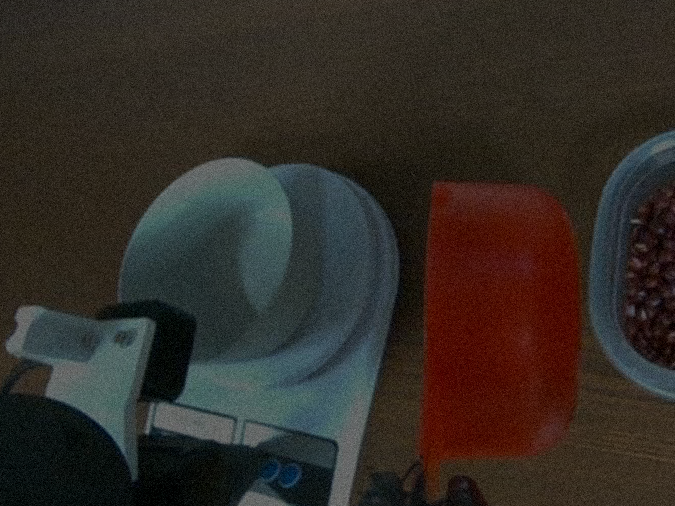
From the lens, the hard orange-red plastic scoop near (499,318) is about 9.2 cm away.
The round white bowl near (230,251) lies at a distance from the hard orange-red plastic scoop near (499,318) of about 34.3 cm.
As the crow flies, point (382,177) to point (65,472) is 28.7 cm.
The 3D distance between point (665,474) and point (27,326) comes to 29.0 cm.
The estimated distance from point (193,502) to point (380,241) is 17.8 cm.
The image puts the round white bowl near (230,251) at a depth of 42.3 cm.
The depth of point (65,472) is 19.7 cm.
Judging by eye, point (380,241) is 38.9 cm from the camera.
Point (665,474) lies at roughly 28.6 cm from the camera.
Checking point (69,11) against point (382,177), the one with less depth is point (382,177).
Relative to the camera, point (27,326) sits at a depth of 29.4 cm.
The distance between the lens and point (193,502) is 27.6 cm.
